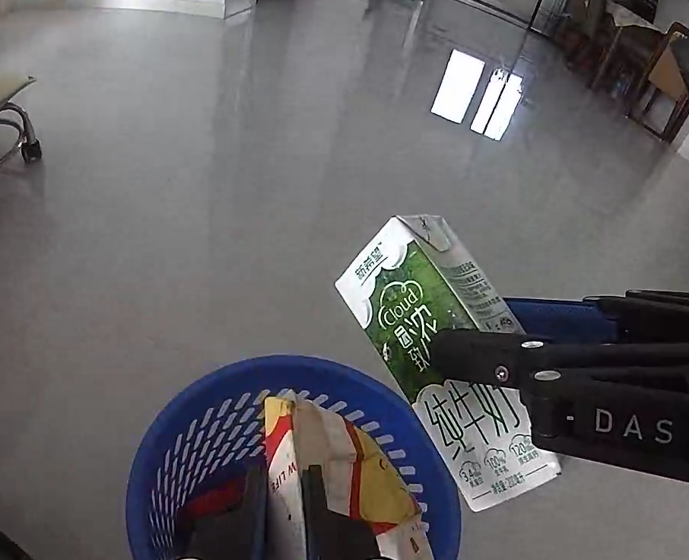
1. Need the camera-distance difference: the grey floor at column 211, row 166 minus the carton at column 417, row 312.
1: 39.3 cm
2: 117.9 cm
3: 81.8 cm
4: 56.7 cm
3
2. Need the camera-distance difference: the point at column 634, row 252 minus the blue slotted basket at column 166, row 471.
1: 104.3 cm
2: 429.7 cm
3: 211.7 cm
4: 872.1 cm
1
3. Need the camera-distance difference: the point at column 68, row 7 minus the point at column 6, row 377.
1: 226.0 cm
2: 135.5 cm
2
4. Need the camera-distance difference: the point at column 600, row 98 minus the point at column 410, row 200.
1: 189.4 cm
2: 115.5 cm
1
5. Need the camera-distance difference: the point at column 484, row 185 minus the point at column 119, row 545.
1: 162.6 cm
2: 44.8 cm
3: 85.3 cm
3
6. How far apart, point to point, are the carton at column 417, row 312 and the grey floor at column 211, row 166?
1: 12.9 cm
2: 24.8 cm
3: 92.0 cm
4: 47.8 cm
3
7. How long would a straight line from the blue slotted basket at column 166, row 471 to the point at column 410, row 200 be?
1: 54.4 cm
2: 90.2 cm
2
